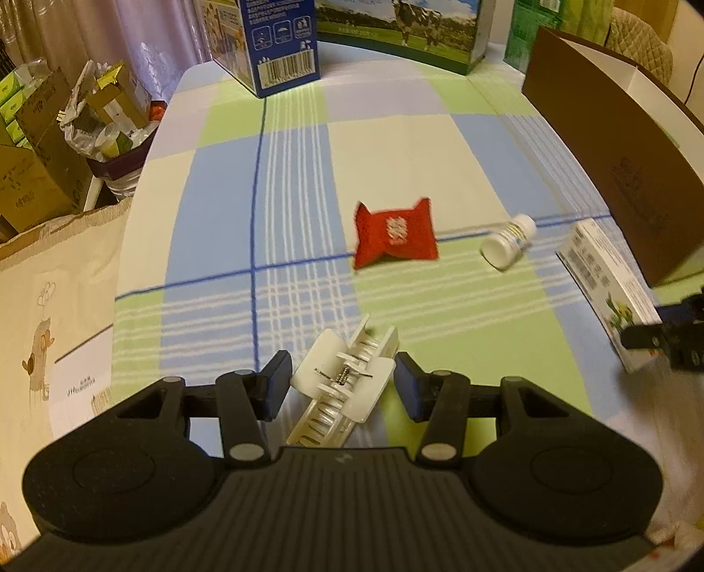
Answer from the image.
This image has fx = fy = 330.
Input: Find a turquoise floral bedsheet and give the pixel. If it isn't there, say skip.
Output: skip
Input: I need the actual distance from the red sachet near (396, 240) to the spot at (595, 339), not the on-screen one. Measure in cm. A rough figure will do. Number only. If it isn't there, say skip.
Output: 18
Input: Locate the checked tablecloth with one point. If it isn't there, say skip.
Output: (396, 145)
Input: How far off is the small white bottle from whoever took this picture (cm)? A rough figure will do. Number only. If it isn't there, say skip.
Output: 22
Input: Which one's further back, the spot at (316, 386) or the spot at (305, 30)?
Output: spot at (305, 30)
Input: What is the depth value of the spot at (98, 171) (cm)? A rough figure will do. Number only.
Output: 74
